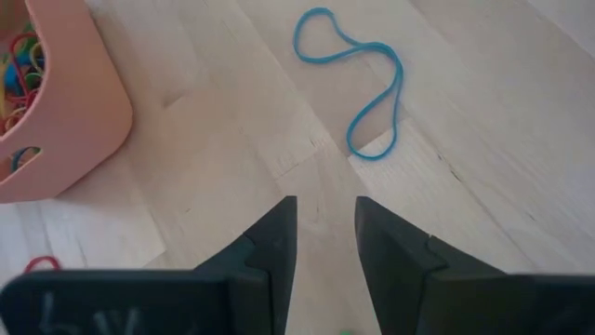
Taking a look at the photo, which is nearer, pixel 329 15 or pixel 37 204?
pixel 329 15

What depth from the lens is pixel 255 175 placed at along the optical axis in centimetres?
20.6

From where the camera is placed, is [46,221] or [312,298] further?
[46,221]

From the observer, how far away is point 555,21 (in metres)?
0.173

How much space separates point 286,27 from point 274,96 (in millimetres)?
54

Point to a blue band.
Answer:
(398, 72)

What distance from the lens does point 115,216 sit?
23.1 cm

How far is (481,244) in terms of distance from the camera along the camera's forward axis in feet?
0.532

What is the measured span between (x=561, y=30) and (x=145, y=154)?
0.938ft

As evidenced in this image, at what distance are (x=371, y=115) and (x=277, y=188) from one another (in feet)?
0.252

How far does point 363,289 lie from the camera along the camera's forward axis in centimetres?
17.4

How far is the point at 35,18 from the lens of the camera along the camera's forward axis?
0.172 m

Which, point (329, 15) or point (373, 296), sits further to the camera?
point (329, 15)

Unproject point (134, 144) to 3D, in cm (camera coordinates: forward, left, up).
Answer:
(23.9, 12.9, 1.7)

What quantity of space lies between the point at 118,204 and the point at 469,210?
24.4 centimetres

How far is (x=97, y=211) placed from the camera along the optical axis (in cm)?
23.6

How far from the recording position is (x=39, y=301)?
3.3 centimetres

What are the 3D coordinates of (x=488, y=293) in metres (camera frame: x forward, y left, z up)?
(0.045, -0.029, -0.019)
